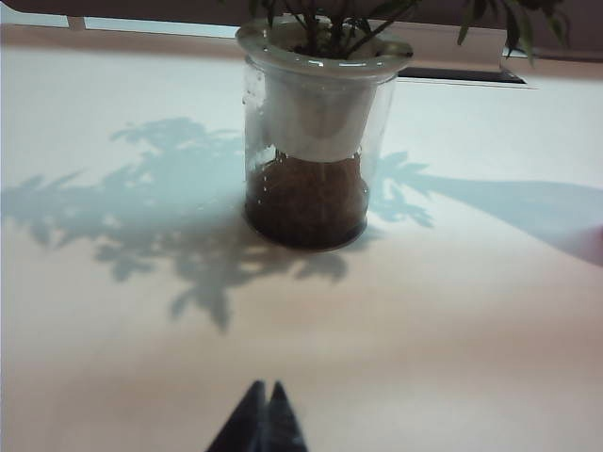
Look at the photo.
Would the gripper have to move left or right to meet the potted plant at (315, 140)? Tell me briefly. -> Aligning the TCP with the potted plant at (315, 140) requires a shift to the right.
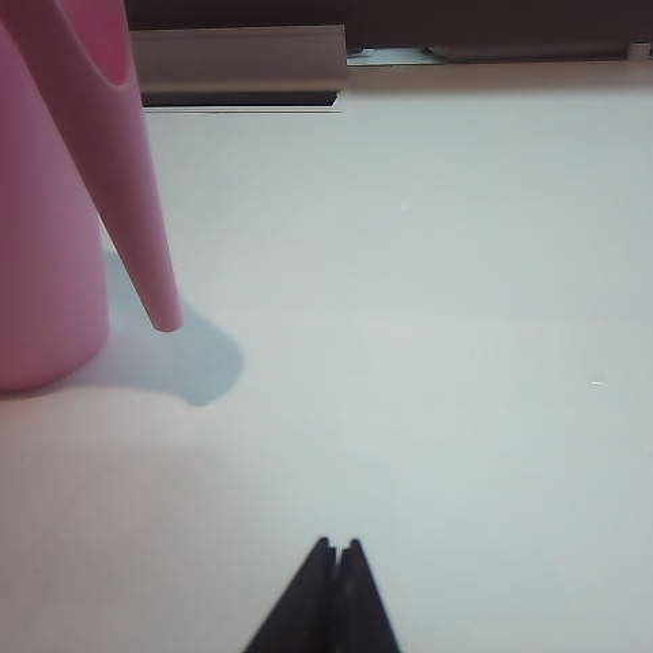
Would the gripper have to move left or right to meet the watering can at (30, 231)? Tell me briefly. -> Aligning the TCP with the watering can at (30, 231) requires a shift to the left.
